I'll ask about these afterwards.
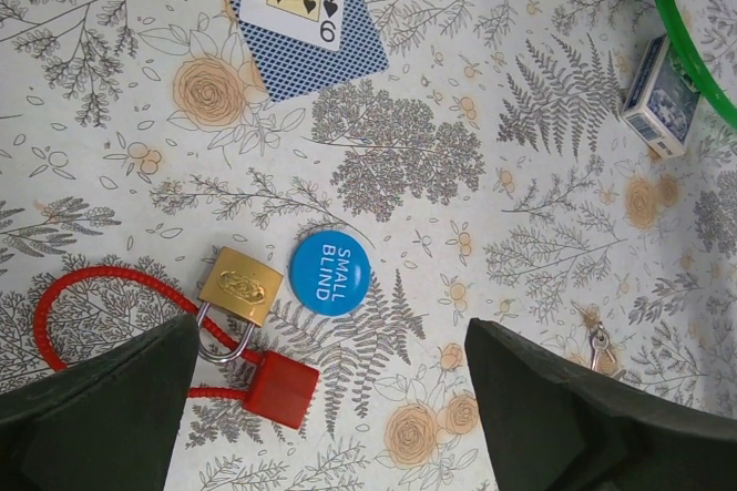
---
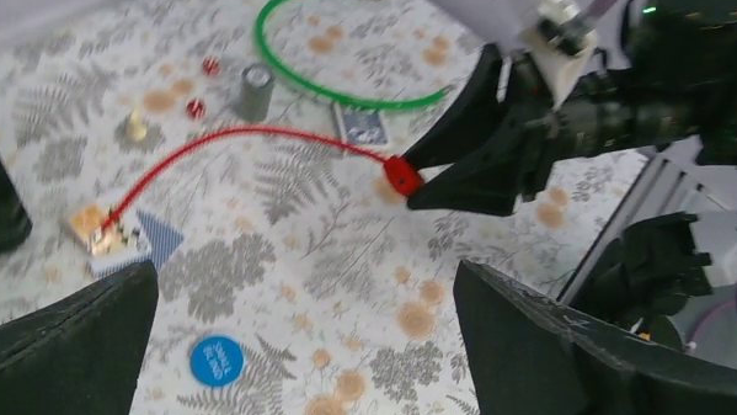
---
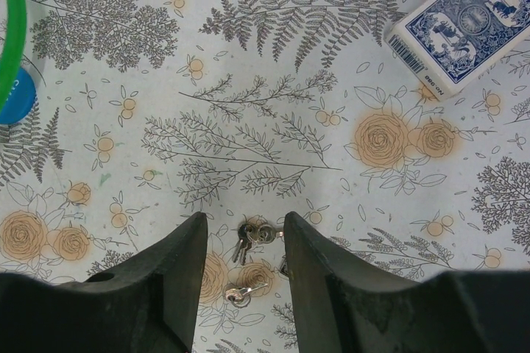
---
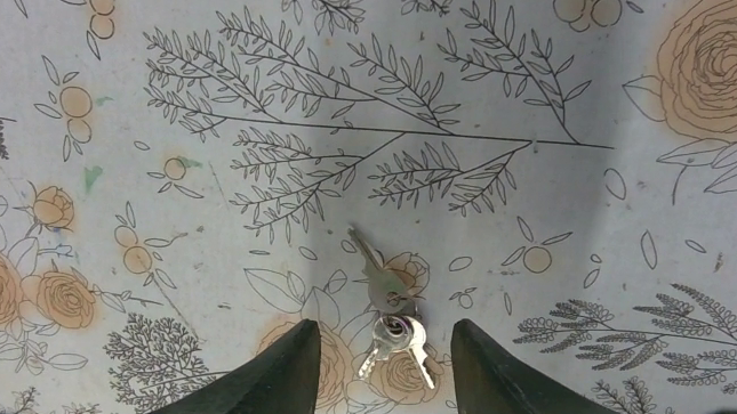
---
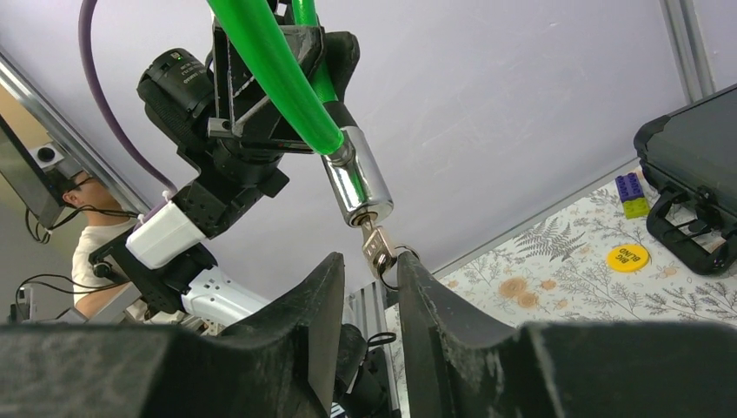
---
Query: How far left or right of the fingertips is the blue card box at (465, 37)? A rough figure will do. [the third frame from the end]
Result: 6 inches to the right
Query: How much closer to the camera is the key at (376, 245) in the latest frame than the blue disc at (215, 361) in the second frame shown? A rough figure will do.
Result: 14 inches
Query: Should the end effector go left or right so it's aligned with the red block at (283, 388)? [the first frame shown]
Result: Left
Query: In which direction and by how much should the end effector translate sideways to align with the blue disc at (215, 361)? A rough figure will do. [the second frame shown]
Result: 4 inches to the left
